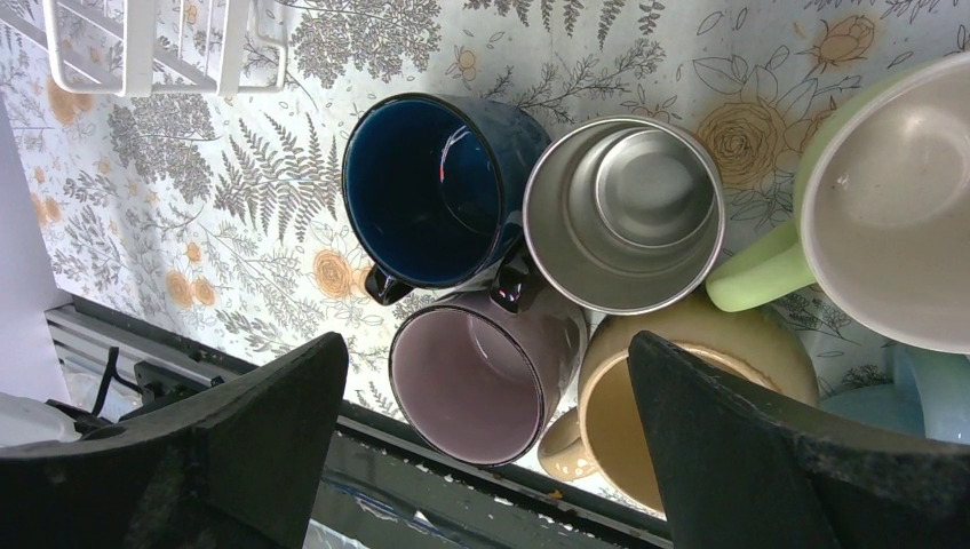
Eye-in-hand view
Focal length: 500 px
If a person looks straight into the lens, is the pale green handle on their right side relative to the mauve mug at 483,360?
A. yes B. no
B.
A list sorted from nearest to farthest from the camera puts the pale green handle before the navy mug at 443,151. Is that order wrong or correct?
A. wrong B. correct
B.
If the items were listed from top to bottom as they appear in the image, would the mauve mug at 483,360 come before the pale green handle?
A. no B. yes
A.
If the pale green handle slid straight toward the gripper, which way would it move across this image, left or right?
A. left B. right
A.
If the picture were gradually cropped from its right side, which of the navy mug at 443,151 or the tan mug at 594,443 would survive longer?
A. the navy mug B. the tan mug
A.
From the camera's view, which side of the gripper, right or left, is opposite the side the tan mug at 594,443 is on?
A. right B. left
B.
